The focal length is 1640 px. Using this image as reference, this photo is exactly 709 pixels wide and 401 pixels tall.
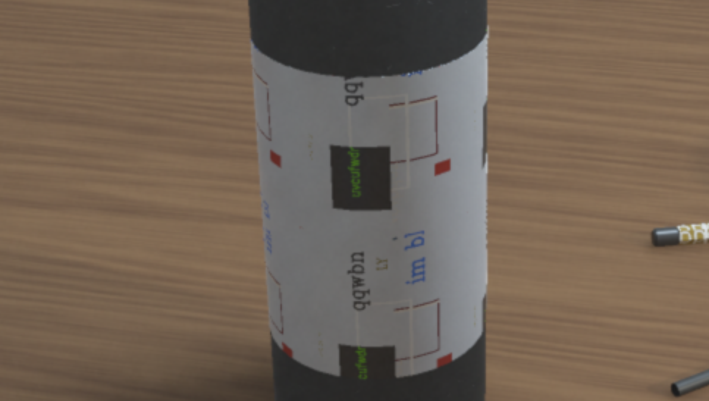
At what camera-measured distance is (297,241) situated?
1.745 ft

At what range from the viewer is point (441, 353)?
1.802 feet

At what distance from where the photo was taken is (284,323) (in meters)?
0.556

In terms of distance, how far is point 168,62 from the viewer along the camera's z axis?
87.0cm

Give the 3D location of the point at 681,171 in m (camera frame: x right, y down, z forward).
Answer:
(0.150, -0.013, 0.747)

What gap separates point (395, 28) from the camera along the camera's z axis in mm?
486

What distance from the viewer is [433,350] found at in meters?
0.547

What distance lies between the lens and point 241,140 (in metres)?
0.789

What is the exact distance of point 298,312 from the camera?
1.791ft

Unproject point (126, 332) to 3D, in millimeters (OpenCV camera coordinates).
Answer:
(-89, 51, 648)

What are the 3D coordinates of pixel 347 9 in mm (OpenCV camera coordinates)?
(-2, -56, 483)

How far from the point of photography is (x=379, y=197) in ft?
1.684
